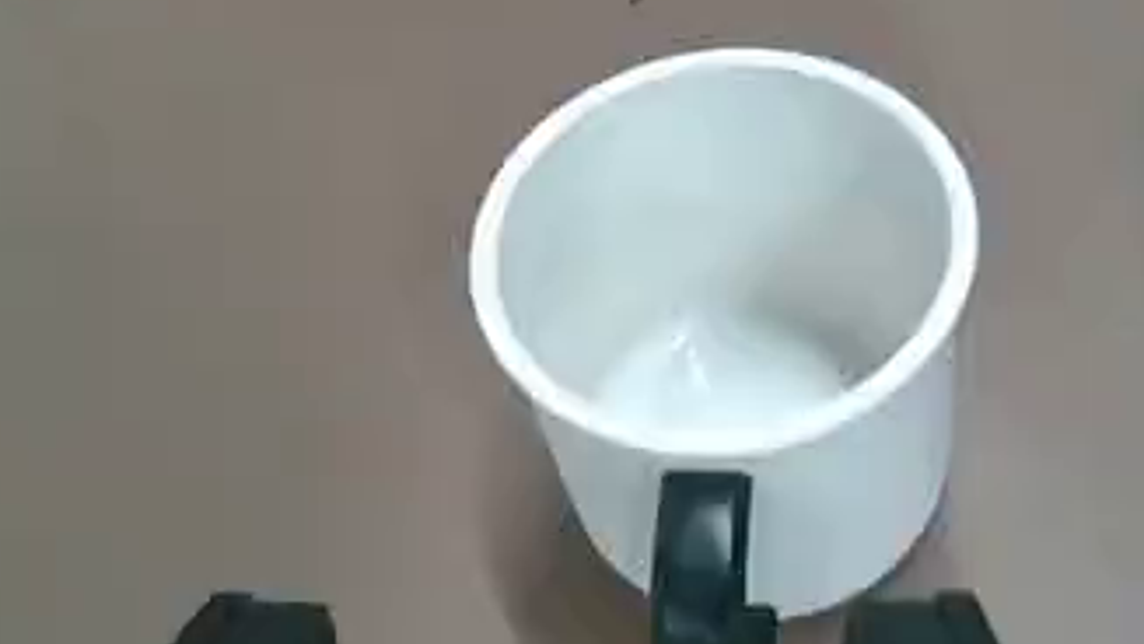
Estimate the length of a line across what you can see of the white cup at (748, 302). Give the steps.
Actual span ≈ 11.7 cm
Edge pixels: (635, 68), (883, 578)
Span in pixels = √((883 - 635)² + (578 - 68)²) = 567 px
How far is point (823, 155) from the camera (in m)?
0.287
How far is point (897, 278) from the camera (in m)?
0.286
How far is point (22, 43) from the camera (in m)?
0.453
